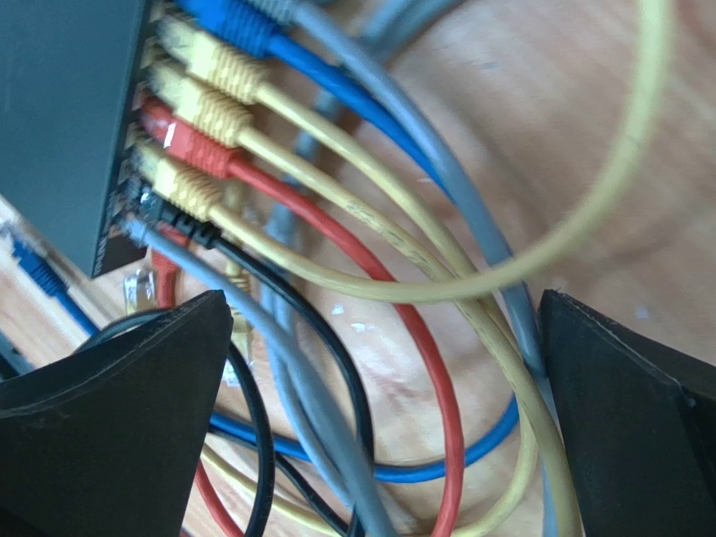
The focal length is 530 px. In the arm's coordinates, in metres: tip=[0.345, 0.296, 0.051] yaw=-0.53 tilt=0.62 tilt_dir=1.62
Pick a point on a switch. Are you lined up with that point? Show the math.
Switch: at (34, 84)
Spot straight below the gripper: (381, 302)
Gap right in the picture ≈ -0.131 m
Gap up in the picture ≈ 0.056 m
Picture right, in the arm's axes = (cos(yaw), sin(yaw)) = (cos(-0.53), sin(-0.53)) = (0.863, -0.506)
Picture up, in the arm's axes = (-sin(yaw), cos(yaw)) = (0.506, 0.863)
Move = gap right × picture right + gap up × picture up = -0.131 × (0.863, -0.506) + 0.056 × (0.506, 0.863) = (-0.085, 0.115) m
Target = tip + move = (0.345, 0.296) + (-0.085, 0.115) = (0.260, 0.411) m
Length of the move = √((-0.085)² + 0.115²) = 0.143 m
Lined up (within 0.02 m)? 0.143 ≥ 0.02, so no
